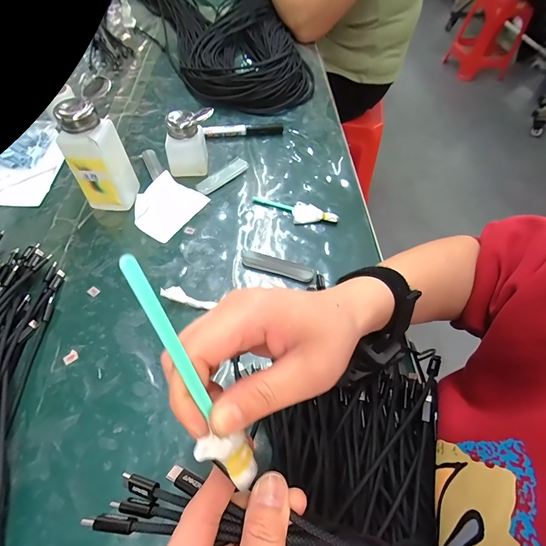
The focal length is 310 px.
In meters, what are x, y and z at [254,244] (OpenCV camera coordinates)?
(-0.023, -0.035, 0.388)

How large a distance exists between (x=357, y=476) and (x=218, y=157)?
443mm

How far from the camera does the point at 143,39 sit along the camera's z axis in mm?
738

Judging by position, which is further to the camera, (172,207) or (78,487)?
(172,207)

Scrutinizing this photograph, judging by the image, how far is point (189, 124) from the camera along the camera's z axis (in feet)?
1.360

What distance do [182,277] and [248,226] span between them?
0.109 meters

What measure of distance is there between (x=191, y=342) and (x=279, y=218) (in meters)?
0.306

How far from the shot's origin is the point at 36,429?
27.4 centimetres

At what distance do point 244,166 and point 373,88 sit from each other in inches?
35.17

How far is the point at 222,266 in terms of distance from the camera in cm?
37.4

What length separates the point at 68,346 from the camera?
1.035ft

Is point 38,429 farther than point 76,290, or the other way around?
point 76,290

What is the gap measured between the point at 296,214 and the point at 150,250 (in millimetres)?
191

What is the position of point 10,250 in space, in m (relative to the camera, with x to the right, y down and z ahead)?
(-0.313, -0.027, 0.375)

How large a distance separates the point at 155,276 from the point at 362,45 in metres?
1.059

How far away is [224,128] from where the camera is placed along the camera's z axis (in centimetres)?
51.7

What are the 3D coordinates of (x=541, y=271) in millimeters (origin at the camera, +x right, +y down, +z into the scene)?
(179, -1, 210)

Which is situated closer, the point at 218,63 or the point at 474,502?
the point at 474,502

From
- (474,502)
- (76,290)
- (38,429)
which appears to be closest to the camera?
(474,502)

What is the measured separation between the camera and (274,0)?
2.608 feet

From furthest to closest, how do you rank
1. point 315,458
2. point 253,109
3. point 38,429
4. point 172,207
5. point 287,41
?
point 287,41, point 253,109, point 172,207, point 38,429, point 315,458

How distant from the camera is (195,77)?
582 mm

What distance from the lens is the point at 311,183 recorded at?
0.462 meters
